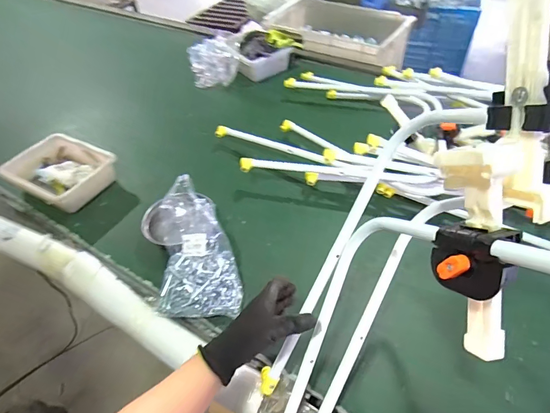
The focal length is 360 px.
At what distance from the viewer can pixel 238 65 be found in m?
1.226

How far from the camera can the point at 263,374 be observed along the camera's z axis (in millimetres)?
559

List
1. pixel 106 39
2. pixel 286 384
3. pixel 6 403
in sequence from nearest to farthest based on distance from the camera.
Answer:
pixel 286 384
pixel 6 403
pixel 106 39

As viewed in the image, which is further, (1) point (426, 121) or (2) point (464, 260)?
(1) point (426, 121)

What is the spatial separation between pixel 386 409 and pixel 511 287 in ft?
1.069

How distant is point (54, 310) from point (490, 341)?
6.365 ft

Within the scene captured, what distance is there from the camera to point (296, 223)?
82.8 centimetres

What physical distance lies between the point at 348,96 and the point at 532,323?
2.594 feet

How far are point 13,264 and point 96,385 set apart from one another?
3.051 ft

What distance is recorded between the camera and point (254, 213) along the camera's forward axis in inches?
33.55

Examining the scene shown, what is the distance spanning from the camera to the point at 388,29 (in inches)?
60.92

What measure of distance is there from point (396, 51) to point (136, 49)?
1.328m

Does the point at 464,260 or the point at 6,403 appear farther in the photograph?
the point at 6,403

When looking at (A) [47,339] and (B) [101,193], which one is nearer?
(B) [101,193]

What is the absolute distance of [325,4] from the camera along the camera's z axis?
5.477ft

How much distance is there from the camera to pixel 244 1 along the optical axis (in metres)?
2.153

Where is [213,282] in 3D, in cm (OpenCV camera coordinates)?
(-11.1, 13.6, 64.7)

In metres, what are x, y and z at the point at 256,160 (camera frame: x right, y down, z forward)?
(-0.043, -0.107, 0.845)

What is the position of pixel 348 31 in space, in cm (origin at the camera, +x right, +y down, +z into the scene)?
(34.3, -81.4, 167.0)

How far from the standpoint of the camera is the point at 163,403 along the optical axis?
37.9 cm

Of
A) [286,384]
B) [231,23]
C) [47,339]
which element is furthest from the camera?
[231,23]

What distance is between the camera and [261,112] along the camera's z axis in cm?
108.8

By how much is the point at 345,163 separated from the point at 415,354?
41.4cm
